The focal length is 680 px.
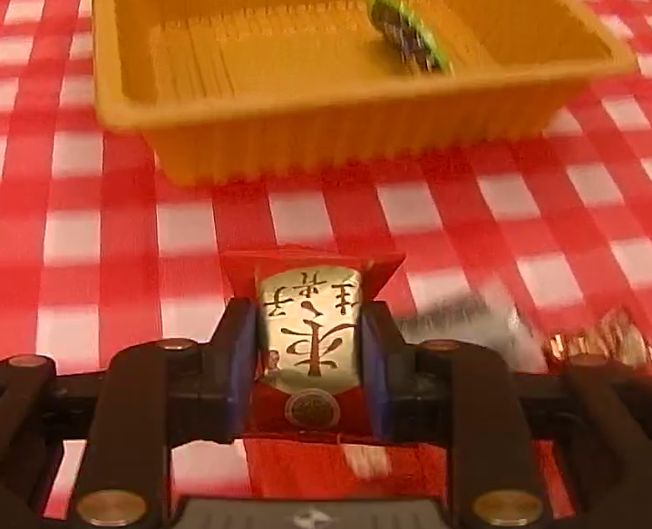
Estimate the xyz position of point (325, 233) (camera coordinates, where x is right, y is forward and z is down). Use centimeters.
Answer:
(0.0, 32.3, -1.5)

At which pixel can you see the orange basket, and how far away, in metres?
(355, 135), 0.329 metres

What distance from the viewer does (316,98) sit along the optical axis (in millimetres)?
280

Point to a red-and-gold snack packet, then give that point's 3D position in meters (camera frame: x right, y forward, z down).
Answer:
(311,333), at (-0.003, 0.147, 0.015)

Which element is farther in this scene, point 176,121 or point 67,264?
point 67,264

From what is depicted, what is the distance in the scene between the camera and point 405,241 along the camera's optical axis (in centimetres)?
32.4

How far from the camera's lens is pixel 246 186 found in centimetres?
33.8

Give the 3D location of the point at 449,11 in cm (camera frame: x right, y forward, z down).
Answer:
(9.0, 45.9, -18.1)

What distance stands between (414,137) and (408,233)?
5.4 cm

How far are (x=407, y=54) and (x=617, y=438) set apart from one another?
0.35 metres

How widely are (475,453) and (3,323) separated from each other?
255mm

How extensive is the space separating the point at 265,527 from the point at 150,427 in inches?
0.93

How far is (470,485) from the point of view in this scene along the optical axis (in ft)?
0.23

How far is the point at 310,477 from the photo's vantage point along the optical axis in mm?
226

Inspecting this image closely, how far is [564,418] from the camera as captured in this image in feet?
0.31

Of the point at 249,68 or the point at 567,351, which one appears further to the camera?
the point at 249,68

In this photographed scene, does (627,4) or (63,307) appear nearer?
(63,307)

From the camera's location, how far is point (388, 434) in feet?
0.34

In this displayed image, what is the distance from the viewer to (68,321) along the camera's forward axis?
0.28m
